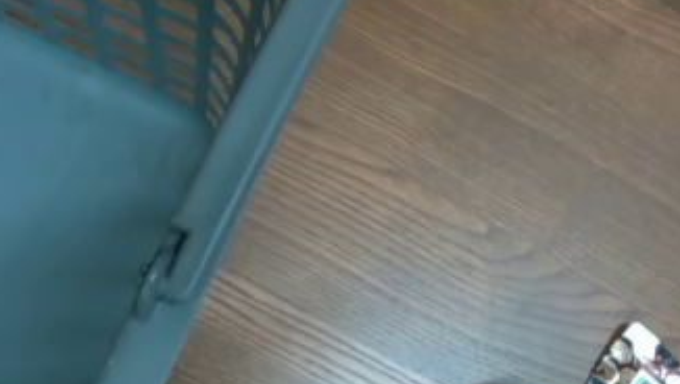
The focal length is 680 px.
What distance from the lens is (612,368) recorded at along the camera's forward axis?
0.475 meters

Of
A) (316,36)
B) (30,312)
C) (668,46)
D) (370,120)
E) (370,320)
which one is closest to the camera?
(316,36)

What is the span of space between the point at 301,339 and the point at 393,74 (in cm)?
21.0

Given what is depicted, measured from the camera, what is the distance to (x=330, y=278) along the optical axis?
473 millimetres

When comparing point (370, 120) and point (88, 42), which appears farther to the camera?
point (370, 120)

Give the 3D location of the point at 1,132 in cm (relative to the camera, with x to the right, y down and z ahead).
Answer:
(-21.6, -3.7, 45.5)

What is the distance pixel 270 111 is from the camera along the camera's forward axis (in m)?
0.207

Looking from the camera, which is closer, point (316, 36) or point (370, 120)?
point (316, 36)

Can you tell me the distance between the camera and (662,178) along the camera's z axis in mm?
529

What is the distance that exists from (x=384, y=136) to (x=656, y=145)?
22.4cm

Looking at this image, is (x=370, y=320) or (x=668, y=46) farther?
(x=668, y=46)

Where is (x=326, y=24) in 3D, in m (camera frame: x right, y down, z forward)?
(-0.004, -0.052, 0.220)

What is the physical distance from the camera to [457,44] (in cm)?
53.5

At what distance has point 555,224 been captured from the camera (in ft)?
1.662

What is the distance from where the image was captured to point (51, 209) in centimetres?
44.7

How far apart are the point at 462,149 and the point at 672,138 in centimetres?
18.2

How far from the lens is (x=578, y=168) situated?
52.1 centimetres

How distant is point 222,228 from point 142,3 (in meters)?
0.219

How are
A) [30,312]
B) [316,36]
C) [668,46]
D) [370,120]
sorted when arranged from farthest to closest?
[668,46], [370,120], [30,312], [316,36]

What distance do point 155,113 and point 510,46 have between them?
0.903ft

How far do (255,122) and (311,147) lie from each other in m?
0.291

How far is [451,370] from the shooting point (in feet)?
1.532

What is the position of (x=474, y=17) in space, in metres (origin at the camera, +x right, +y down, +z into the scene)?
(0.107, -0.137, 0.544)
